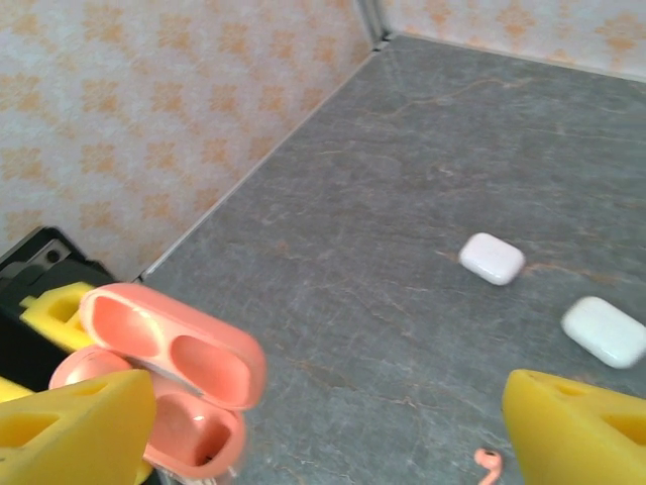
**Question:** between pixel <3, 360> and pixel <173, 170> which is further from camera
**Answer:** Pixel <173, 170>.

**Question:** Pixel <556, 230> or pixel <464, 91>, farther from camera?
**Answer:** Pixel <464, 91>.

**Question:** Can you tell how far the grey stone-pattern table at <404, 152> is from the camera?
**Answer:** 56.3 centimeters.

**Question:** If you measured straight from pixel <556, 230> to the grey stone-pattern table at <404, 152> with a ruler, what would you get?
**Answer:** 23.1 centimeters.

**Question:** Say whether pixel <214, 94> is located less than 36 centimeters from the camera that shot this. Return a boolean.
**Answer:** False

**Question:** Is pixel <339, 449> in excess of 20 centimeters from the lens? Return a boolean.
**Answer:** True

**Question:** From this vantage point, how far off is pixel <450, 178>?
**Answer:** 50.4 centimeters.

